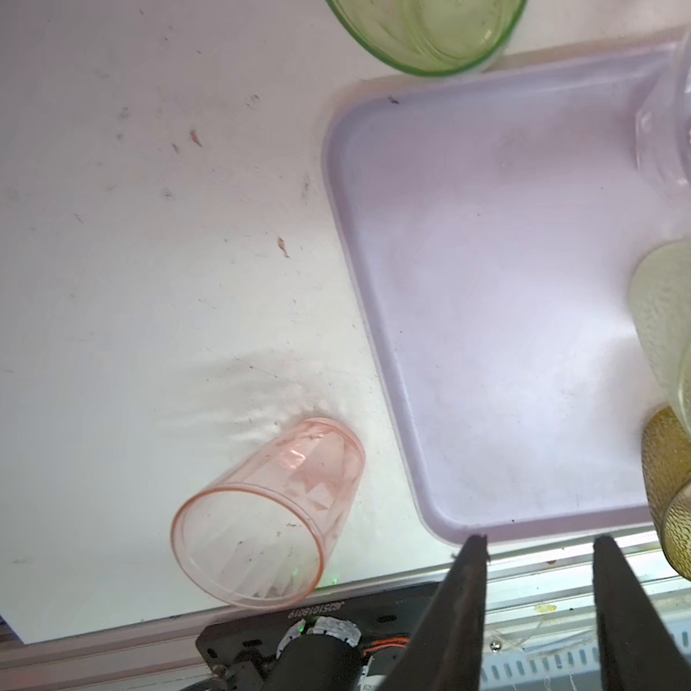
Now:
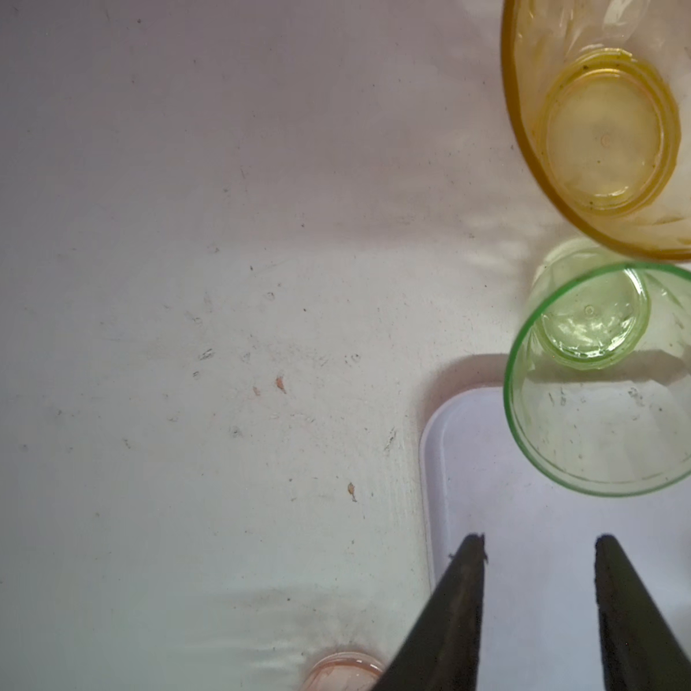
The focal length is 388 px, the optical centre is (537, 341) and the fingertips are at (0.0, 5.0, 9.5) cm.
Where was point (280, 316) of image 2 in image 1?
[179, 63]
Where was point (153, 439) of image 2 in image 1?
[99, 211]
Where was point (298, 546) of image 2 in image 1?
[248, 311]
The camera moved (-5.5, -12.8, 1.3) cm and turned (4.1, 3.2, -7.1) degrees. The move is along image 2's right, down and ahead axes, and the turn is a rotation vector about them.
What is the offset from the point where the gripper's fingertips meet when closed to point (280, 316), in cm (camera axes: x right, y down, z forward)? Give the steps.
Same point in image 1: (179, 63)
Lens distortion: small
Corrected for the turn = (179, 63) rotated by (-4.1, -3.2, 7.1) degrees = (194, 48)
Parallax in y = 48 - 316 = -268 px
Pixels from centre = 48 - 341 = -293 px
Depth = (focal length * move down - pixels from centre * move ahead) / parallax = (388 * (-12.8) - (-293) * 1.3) / (-268) = (-4966.4 - (-380.9)) / (-268) = -4585.5 / (-268) = 17.1 cm
Right of the camera = (x - centre x) * depth / focal length = (280 - 537) * 17.1 / 388 = -11.3 cm
Down from the camera = (y - centre y) * depth / focal length = (316 - 341) * 17.1 / 388 = -1.1 cm
Offset = (right, down, depth) - fingertips = (-11.3, -1.1, 17.1) - (0.0, 5.0, 9.5) = (-11.3, -6.1, 7.6) cm
Is that point where the fingertips would close? no
